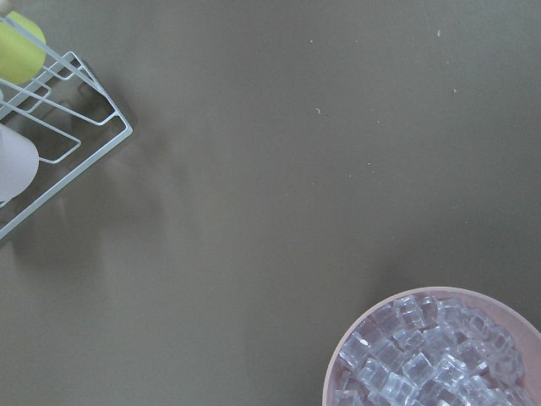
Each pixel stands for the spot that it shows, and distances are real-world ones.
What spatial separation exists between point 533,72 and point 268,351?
42.8 centimetres

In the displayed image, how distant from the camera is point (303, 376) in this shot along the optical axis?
42.3 cm

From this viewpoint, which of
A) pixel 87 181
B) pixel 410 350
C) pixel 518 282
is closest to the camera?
pixel 410 350

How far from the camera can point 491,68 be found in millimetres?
442

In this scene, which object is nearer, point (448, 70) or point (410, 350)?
point (410, 350)

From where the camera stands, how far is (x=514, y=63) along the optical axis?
440mm

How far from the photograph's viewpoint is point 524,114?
0.432m

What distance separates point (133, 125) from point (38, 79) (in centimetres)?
13.6

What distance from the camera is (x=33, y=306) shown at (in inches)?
18.28

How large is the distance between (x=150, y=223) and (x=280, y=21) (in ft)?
0.945

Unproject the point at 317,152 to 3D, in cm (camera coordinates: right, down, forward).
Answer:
(5.3, -6.0, 45.2)

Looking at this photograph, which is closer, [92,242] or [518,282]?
[518,282]

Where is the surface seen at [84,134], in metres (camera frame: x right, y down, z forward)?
(-0.228, -0.086, 0.480)

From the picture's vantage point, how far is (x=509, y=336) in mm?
343

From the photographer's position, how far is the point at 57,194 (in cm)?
47.8

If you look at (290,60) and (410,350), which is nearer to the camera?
(410,350)

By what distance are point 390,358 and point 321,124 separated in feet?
0.842

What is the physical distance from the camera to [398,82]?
45.1 centimetres

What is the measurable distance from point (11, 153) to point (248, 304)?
28.0 centimetres

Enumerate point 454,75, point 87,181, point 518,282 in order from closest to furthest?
point 518,282
point 454,75
point 87,181

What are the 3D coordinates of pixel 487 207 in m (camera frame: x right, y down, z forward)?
(0.234, 0.003, 0.424)

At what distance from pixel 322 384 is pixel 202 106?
34.4 cm

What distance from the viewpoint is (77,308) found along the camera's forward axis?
18.05 inches
